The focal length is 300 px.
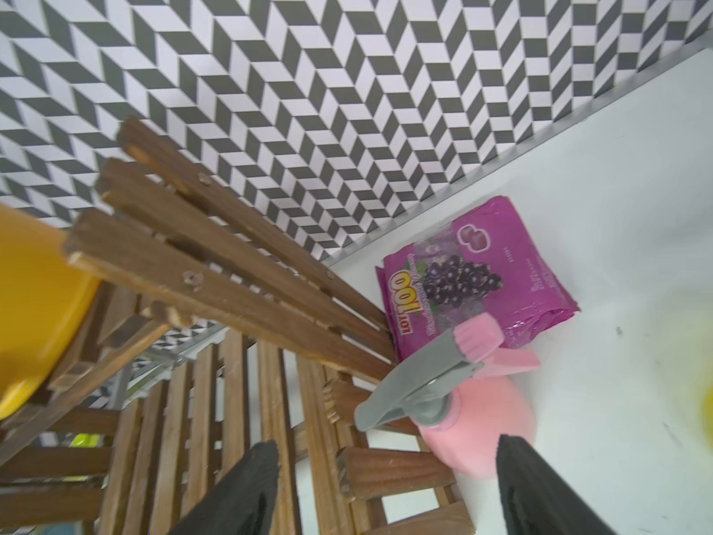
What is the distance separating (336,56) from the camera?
303mm

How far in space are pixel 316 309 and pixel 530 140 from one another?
366 mm

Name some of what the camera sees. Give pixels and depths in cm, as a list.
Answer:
- pink spray bottle [486, 430]: 18.7 cm
- purple packet [472, 277]: 28.9 cm

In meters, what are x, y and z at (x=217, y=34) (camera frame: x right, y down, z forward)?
(-0.124, -0.194, 0.279)

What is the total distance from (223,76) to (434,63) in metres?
0.215

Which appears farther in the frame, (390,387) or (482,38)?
(482,38)

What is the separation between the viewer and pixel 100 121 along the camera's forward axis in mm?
316

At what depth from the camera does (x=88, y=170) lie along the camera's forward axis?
0.350m

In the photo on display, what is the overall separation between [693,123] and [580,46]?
0.137 meters

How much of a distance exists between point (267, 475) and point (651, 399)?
29.1 centimetres

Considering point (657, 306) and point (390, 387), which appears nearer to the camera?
point (390, 387)

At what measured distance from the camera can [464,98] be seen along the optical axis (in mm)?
350

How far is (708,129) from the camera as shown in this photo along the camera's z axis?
293mm

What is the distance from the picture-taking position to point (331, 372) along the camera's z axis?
0.202 meters

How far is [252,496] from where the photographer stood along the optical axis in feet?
0.266

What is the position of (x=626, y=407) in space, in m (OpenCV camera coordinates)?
(0.215, 0.104, 0.227)

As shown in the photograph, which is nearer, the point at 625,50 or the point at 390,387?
the point at 390,387

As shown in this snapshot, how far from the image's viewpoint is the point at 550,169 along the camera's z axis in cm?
36.1
